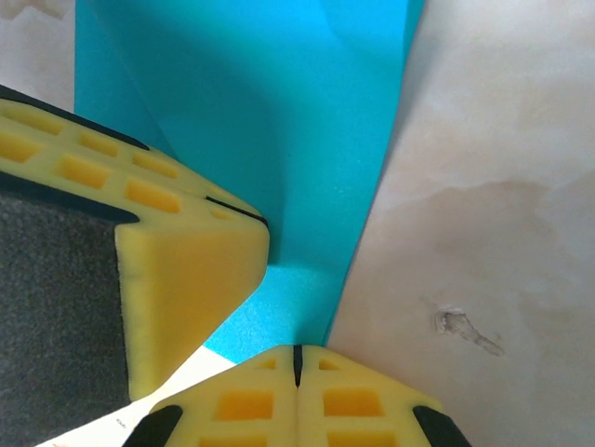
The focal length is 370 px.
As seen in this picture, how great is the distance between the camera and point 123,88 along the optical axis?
10.3 centimetres

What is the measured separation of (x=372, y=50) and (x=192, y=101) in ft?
0.155

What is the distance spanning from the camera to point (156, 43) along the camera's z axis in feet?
0.310

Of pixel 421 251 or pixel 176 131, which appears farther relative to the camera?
pixel 176 131

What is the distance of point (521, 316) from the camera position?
2.73 inches

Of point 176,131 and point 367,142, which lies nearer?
point 367,142

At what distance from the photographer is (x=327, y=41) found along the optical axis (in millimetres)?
74

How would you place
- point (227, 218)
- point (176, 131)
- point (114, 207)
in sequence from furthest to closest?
point (176, 131)
point (227, 218)
point (114, 207)

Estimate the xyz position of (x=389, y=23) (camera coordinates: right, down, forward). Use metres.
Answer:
(0.017, -0.038, 0.068)

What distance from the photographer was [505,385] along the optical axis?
73 mm

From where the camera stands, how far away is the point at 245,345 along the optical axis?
0.102 metres

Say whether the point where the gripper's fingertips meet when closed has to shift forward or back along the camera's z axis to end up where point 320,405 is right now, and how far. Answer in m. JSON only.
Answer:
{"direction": "back", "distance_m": 0.029}

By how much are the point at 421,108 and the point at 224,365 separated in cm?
8.8

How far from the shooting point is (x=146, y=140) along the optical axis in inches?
4.07

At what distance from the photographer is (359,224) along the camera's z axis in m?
0.080

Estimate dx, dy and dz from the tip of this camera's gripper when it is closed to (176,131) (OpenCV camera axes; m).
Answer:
(-0.033, -0.061, 0.004)

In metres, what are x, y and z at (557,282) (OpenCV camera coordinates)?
(0.047, 0.010, 0.066)

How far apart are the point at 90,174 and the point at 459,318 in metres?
0.077

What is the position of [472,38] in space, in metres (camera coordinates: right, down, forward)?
(0.031, -0.033, 0.064)

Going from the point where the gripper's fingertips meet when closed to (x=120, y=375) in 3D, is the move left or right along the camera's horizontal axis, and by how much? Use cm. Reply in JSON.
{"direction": "left", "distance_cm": 3.1}

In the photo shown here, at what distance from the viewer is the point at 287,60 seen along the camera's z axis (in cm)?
7.8

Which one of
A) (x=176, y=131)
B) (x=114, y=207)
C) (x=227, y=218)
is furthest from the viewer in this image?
(x=176, y=131)

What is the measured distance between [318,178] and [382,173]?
0.014 metres

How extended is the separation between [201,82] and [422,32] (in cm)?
5.3

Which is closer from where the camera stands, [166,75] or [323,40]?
[323,40]

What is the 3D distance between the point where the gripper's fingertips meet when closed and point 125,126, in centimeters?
8.3

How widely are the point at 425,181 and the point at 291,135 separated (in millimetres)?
31
